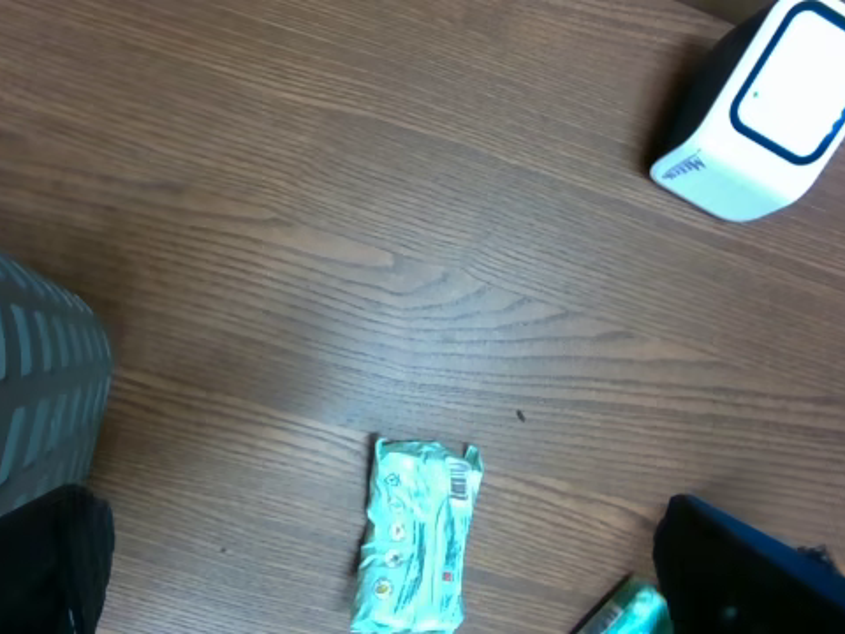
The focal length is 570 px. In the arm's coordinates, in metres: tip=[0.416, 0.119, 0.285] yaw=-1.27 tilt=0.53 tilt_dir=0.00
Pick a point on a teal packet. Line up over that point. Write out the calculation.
Teal packet: at (423, 478)
Going straight down, the gripper lands at: (302, 389)
Error right in the picture ~ 0.077 m
Error up in the picture ~ -0.055 m
Picture right, in the arm's axes = (cos(yaw), sin(yaw)) = (cos(-1.27), sin(-1.27)) = (0.296, -0.955)
Picture up, in the arm's axes = (-sin(yaw), cos(yaw)) = (0.955, 0.296)
Move = error right * picture right + error up * picture up = 0.077 * (0.296, -0.955) + (-0.055) * (0.955, 0.296) = (-0.030, -0.090) m
Goal = tip + move = (0.416, 0.119) + (-0.030, -0.090) = (0.386, 0.029) m
Distance to move = sqrt((-0.030)**2 + (-0.090)**2) = 0.095 m
Lined up before the move (within 0.02 m)? 0.095 >= 0.02, so no
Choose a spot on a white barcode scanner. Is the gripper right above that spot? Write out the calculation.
White barcode scanner: at (794, 69)
Going straight down, the gripper lands at: (302, 389)
Error right in the picture ~ 0.301 m
Error up in the picture ~ 0.205 m
Picture right, in the arm's axes = (cos(yaw), sin(yaw)) = (cos(-1.27), sin(-1.27)) = (0.296, -0.955)
Picture up, in the arm's axes = (-sin(yaw), cos(yaw)) = (0.955, 0.296)
Move = error right * picture right + error up * picture up = 0.301 * (0.296, -0.955) + 0.205 * (0.955, 0.296) = (0.285, -0.227) m
Goal = tip + move = (0.416, 0.119) + (0.285, -0.227) = (0.701, -0.108) m
Distance to move = sqrt(0.285**2 + (-0.227)**2) = 0.364 m
Lined up (within 0.02 m)? 0.364 >= 0.02, so no
